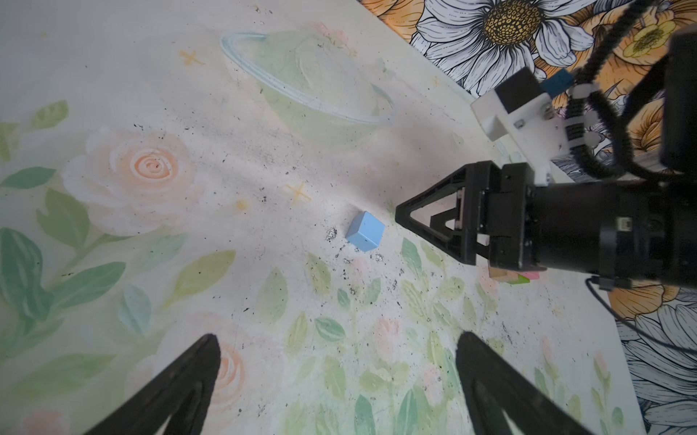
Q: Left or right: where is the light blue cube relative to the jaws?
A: Right.
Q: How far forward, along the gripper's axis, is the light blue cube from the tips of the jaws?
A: Roughly 177 mm.
